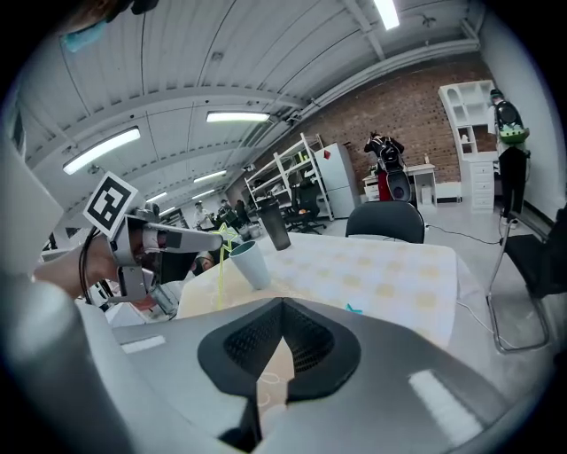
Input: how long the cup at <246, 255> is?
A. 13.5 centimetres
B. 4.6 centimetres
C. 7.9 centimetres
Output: A. 13.5 centimetres
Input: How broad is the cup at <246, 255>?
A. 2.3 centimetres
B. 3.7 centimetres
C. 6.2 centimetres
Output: C. 6.2 centimetres
